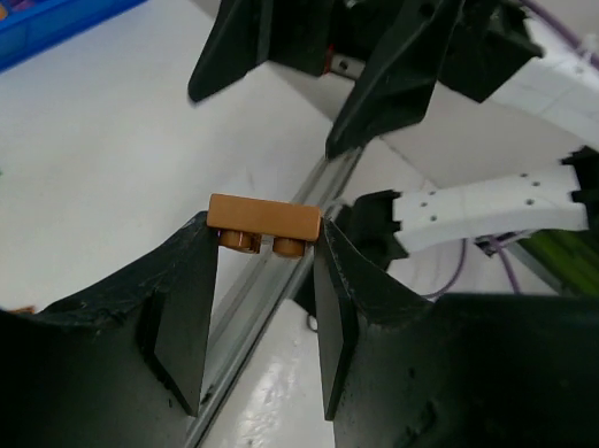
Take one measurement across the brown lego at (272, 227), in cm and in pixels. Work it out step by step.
Actual size: about 3.2 cm
Endpoints: (207, 219), (317, 234)
Size in the image = sqrt((317 - 207)^2 + (234 - 219)^2) = 111 px
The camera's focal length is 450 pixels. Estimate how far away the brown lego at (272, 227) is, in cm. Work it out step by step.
Depth = focal length * actual size / size in the image = 450 * 3.2 / 111 = 13.0 cm
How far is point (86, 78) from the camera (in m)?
0.616
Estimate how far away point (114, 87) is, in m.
0.631
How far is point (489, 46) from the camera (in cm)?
31.6
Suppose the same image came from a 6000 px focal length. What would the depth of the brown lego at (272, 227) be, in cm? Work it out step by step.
Depth = focal length * actual size / size in the image = 6000 * 3.2 / 111 = 173.0 cm
